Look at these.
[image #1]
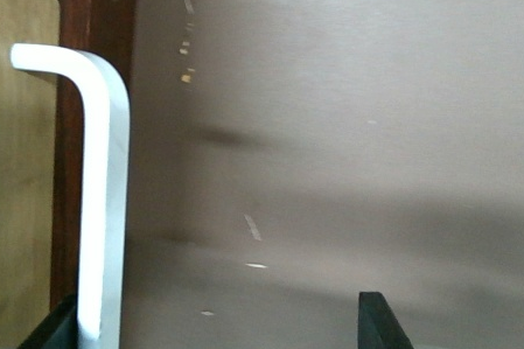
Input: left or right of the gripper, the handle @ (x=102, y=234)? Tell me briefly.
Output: Hmm, left.
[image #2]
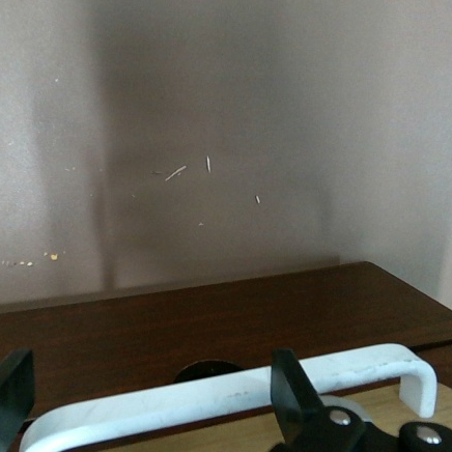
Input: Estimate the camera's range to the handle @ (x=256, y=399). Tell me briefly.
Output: About 146 millimeters from the camera.
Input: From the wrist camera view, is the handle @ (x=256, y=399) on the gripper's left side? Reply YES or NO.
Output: NO.
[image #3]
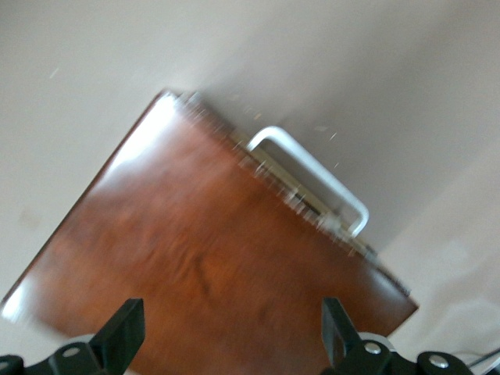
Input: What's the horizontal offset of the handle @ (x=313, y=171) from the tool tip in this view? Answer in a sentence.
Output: My estimate is 108 millimeters right.
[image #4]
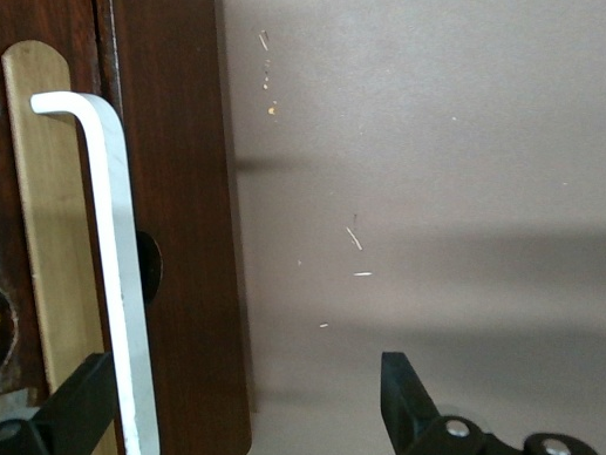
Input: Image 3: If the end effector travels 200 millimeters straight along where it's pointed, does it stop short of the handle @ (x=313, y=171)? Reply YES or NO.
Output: YES.
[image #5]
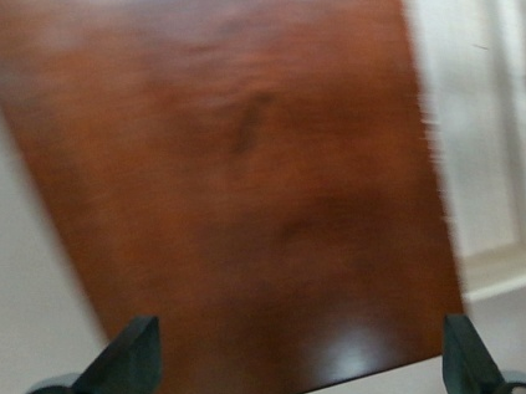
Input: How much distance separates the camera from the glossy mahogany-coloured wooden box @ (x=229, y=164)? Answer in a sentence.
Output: I'd estimate 306 millimeters.
